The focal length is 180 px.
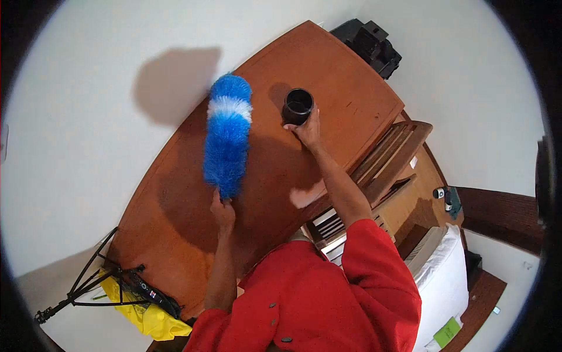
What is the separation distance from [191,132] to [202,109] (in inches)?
3.84

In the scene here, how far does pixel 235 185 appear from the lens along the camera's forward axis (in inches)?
23.13

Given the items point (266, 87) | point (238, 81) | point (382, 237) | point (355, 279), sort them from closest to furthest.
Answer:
point (355, 279), point (382, 237), point (238, 81), point (266, 87)

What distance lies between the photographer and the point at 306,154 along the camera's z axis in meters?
0.612

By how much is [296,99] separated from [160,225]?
72.2 centimetres

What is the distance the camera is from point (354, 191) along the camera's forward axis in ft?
1.344

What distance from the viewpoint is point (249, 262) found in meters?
0.615

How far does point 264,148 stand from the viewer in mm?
615

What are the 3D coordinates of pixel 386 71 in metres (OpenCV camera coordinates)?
(0.729, -0.717, 0.840)

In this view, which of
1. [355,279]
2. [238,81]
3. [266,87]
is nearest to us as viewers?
[355,279]

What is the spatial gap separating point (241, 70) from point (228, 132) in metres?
0.270

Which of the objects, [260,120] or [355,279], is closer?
[355,279]

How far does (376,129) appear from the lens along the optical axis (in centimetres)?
60.3

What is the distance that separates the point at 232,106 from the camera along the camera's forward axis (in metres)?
0.537

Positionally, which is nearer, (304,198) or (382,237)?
(382,237)

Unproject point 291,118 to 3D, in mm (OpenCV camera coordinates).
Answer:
(57, -212, 575)

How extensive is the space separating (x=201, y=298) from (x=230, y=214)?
1.610 feet

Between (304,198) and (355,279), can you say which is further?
(304,198)

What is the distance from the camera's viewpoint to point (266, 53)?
0.583 metres

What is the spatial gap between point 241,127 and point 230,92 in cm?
12.2

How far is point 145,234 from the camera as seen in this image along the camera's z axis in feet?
2.079

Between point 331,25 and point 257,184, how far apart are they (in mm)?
1106

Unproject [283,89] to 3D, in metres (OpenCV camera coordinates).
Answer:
(0.032, -0.334, 0.594)
